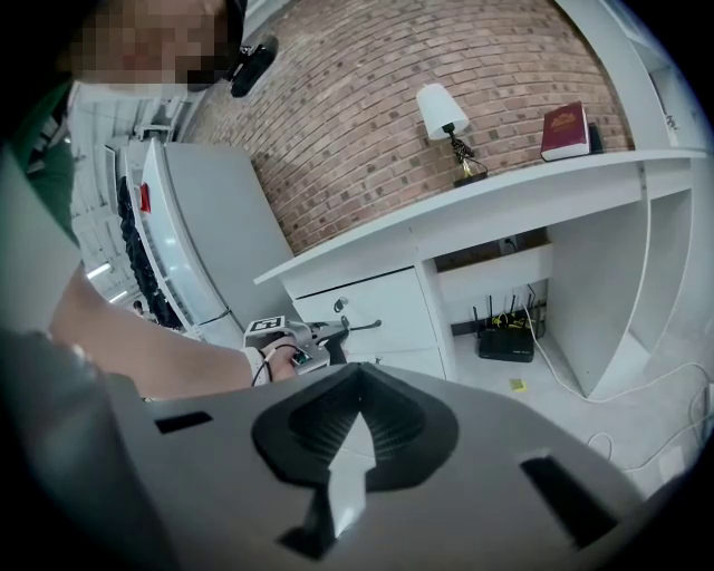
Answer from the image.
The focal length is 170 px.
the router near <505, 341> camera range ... 0.61 metres.
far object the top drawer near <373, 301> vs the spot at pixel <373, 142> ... The spot at pixel <373, 142>.
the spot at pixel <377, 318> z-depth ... 0.34 metres.
